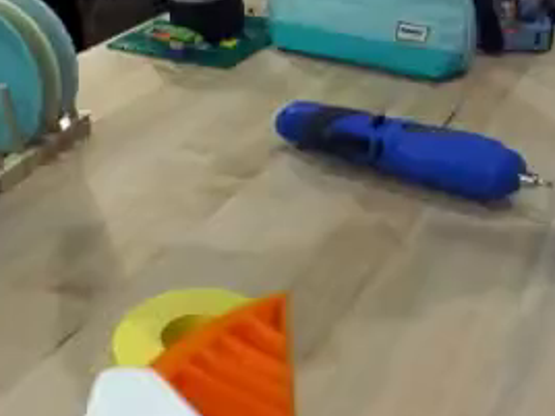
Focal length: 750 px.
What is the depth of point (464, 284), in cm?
48.2
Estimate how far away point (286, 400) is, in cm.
16.1
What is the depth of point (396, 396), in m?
0.40
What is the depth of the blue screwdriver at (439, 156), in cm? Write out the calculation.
Physical span ≈ 21.9 cm
Edges: (279, 112), (543, 186)
Span in the image = √((543 − 279)² + (186 − 112)²) = 274 px
Depth = focal length × physical span ÷ span in the image = 750 × 21.9 ÷ 274 = 59.9 cm
